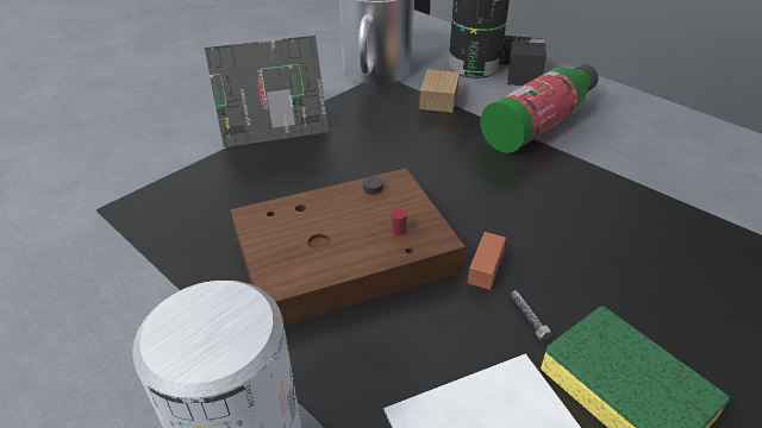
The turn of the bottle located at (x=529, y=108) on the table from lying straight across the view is 44 deg.
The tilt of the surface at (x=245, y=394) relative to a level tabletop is 90 deg.
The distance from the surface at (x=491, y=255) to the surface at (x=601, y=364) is 11.7 centimeters.
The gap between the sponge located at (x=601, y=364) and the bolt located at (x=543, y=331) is 1.2 centimeters.
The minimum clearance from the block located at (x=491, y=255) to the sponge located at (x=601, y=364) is 6.9 centimeters.
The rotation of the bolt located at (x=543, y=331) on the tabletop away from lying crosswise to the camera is 69 deg.
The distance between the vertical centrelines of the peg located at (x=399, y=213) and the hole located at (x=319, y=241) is 6.2 centimeters.
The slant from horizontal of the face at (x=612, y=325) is 0 deg.
